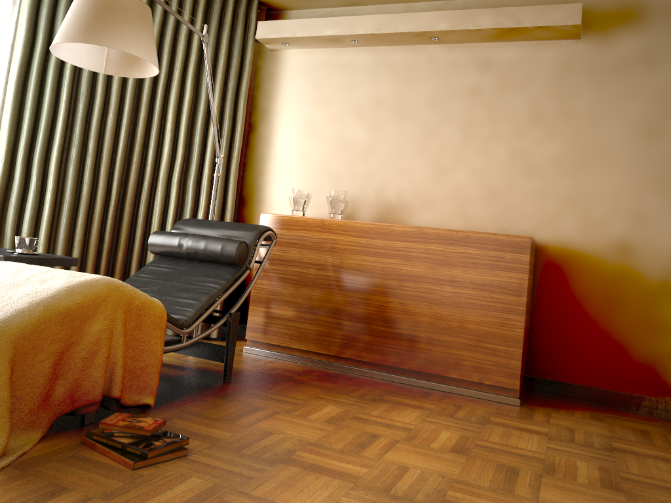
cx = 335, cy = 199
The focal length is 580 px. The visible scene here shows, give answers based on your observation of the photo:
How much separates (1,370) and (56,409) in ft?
0.99

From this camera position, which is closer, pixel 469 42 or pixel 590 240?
pixel 590 240

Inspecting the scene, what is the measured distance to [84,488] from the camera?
153 centimetres

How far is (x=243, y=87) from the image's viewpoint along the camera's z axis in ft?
13.7

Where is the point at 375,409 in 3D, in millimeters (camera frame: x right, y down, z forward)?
(183, 965, 2665)

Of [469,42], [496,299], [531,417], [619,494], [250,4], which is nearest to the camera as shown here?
[619,494]

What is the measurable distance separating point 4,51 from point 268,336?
8.01 feet

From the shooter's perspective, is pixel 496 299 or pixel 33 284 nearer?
pixel 33 284

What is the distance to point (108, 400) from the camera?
6.97 ft

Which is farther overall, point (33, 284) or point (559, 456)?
point (559, 456)

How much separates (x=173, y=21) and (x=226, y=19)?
377 millimetres

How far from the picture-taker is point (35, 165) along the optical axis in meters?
3.61

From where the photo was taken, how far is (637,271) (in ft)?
10.8

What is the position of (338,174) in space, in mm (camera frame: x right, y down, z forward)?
(21, -175, 4070)

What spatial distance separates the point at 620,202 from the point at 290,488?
2.60 metres

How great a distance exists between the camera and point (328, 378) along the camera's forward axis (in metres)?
3.21

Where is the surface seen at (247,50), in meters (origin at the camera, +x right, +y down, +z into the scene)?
(-0.64, -1.09, 4.23)

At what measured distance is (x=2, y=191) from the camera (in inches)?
141

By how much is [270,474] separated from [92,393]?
0.70m

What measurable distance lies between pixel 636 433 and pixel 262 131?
3.01 metres

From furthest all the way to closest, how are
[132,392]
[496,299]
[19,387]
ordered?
1. [496,299]
2. [132,392]
3. [19,387]

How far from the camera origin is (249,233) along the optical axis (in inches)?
122

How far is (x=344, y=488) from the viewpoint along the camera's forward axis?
1.72 meters
